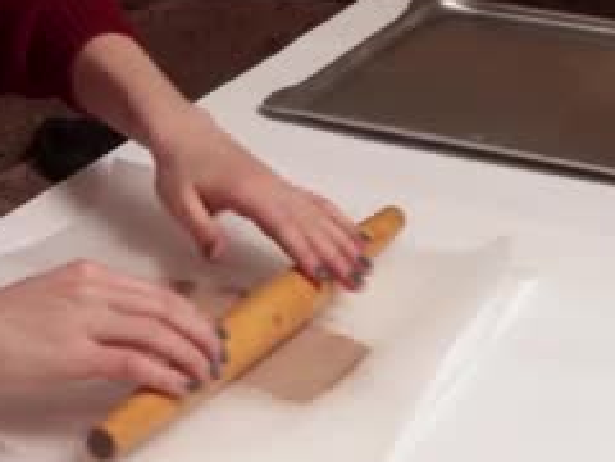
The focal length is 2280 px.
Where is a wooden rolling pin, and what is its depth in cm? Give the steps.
Pixel: (244, 345)
Edges: (93, 455), (403, 214)
Span in pixels = √((403 − 93)² + (455 − 214)²) = 393 px
Real span ≈ 21.1 cm
Depth = focal length × real span ÷ span in pixels = 2280 × 21.1 ÷ 393 = 122.4 cm
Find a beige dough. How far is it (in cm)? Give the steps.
Pixel: (293, 355)
Edges: (170, 283), (344, 378)
Span in pixels = √((344 − 170)² + (378 − 283)²) = 198 px
Real span ≈ 10.8 cm
Depth = focal length × real span ÷ span in pixels = 2280 × 10.8 ÷ 198 = 124.4 cm
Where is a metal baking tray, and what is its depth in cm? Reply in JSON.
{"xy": [575, 96], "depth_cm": 165.2}
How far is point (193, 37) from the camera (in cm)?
216.6
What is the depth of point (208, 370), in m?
1.180
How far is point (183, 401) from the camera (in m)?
1.172
